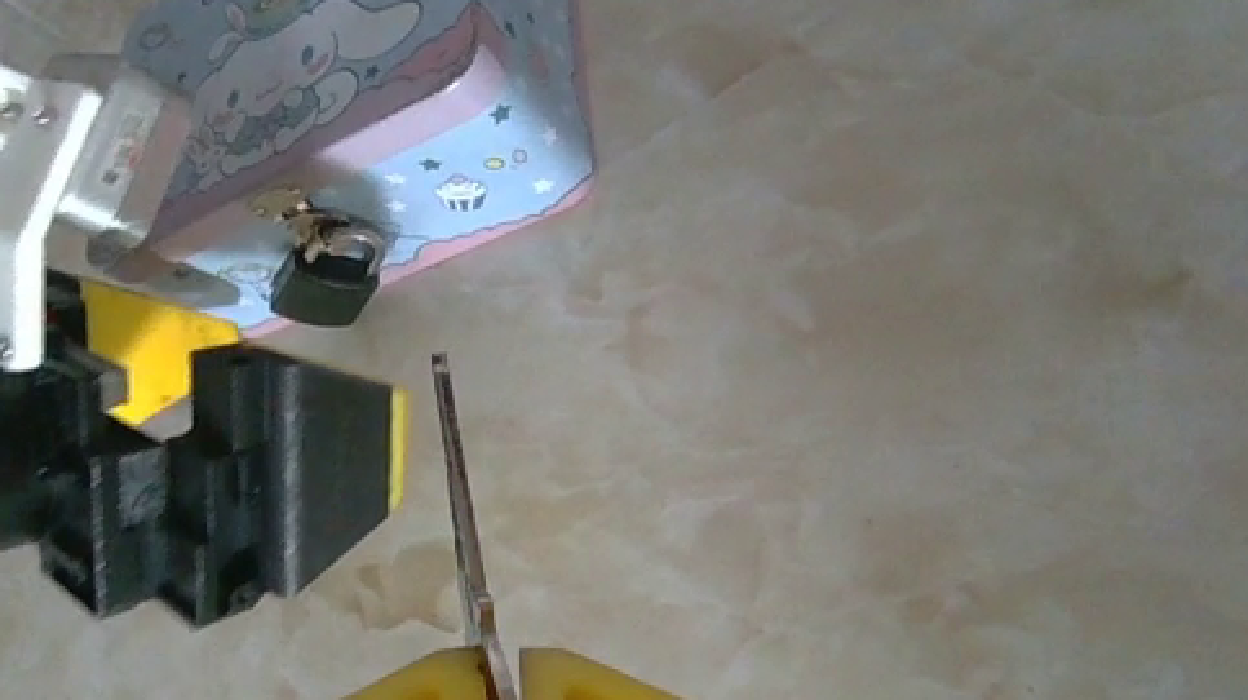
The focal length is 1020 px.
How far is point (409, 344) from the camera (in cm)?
36.1
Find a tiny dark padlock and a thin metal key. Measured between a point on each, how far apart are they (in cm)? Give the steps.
Tiny dark padlock: at (326, 280), depth ≈ 35.6 cm
Thin metal key: at (494, 667), depth ≈ 8.6 cm
Gap in the image plane ≈ 7.2 cm
Depth gap = 35.6 - 8.6 = 27.0 cm
Distance = √(gap in the image plane² + depth gap²) = √(7.2² + 27.0²) = 27.9 cm
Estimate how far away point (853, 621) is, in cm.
24.0
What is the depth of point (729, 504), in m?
0.27
